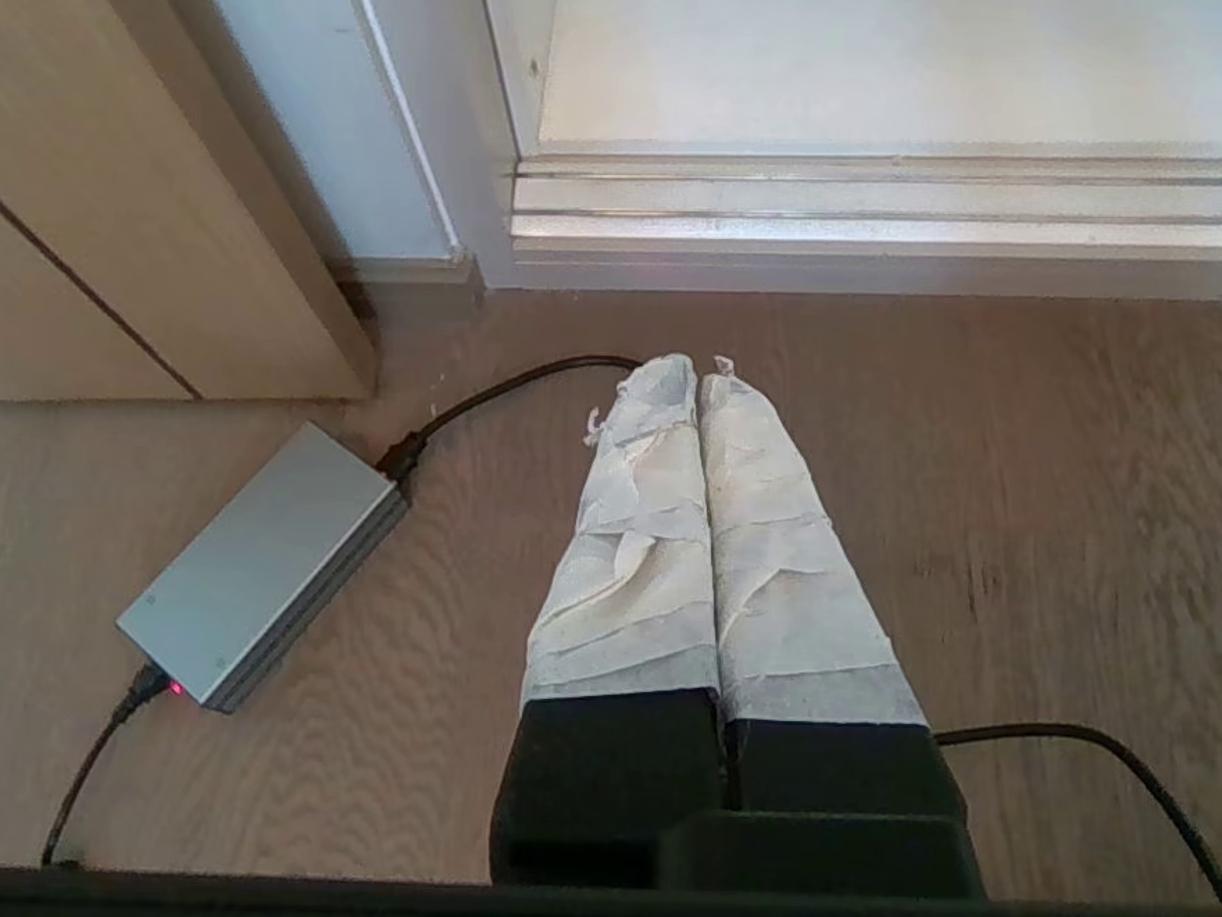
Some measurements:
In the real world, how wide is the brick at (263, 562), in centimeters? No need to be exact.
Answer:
11
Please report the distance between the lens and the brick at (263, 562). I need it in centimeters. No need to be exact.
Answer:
71
